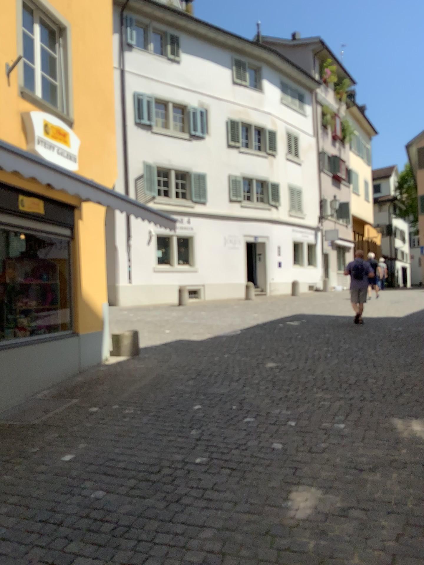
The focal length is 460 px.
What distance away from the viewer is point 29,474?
3.60 metres

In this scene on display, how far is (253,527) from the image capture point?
272 centimetres

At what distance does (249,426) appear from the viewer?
14.4ft

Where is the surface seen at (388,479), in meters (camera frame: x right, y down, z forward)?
(1.22, 1.38, 3.22)

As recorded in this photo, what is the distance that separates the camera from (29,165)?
342cm

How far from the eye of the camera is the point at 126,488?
10.8 ft

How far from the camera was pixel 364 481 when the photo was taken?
3.21 metres

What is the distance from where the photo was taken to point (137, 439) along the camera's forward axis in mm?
4223

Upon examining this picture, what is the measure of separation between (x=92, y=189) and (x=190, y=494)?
109 inches

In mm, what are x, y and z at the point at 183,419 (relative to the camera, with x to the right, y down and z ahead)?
(-298, 1394, 4668)

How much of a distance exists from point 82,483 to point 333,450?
6.47 ft

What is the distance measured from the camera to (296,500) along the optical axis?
3.00 metres

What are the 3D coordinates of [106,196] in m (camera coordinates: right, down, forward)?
(-1.03, -0.82, 4.48)

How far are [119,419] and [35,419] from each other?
963mm

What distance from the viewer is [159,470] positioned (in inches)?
140
